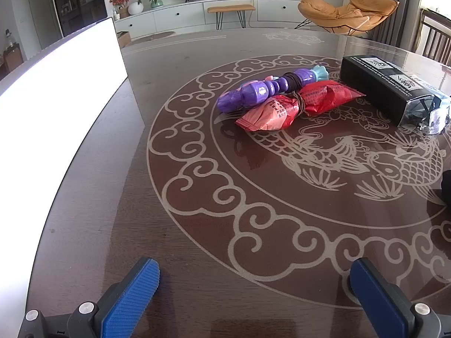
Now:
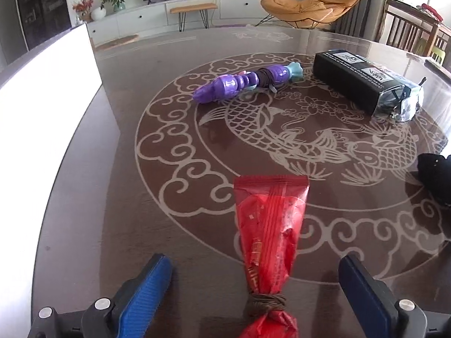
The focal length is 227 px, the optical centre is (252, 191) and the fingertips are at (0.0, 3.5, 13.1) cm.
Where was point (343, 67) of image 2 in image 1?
[371, 72]
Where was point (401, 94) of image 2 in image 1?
[430, 104]
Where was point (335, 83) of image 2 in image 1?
[361, 89]
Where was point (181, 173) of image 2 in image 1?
[187, 170]
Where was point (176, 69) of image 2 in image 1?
[202, 66]
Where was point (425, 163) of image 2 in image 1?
[449, 180]
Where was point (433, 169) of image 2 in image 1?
out of view
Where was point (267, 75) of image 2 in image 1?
[294, 80]
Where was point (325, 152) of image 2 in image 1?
[342, 160]
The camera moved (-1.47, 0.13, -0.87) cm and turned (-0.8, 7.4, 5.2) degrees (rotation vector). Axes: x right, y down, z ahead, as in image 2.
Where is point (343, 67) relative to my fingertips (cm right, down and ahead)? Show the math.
Same point in image 1: (371, 72)
Lens distortion: too large to triangulate
Estimated depth: about 21.1 cm
Right of the camera: about 10.2 cm
Down from the camera: about -13.9 cm
From the fingertips = (right, down, depth) - fingertips = (10.2, -13.9, 21.1) - (0.0, 3.5, 13.1) = (10.2, -17.4, 8.0) cm
Would closing now pinch that exact spot? no
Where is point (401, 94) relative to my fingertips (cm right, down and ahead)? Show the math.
Same point in image 1: (430, 104)
Lens distortion: too large to triangulate
Estimated depth: about 20.6 cm
Right of the camera: about 17.5 cm
Down from the camera: about -11.5 cm
From the fingertips = (right, down, depth) - fingertips = (17.5, -11.5, 20.6) - (0.0, 3.5, 13.1) = (17.5, -15.0, 7.5) cm
Would closing now pinch that exact spot? no
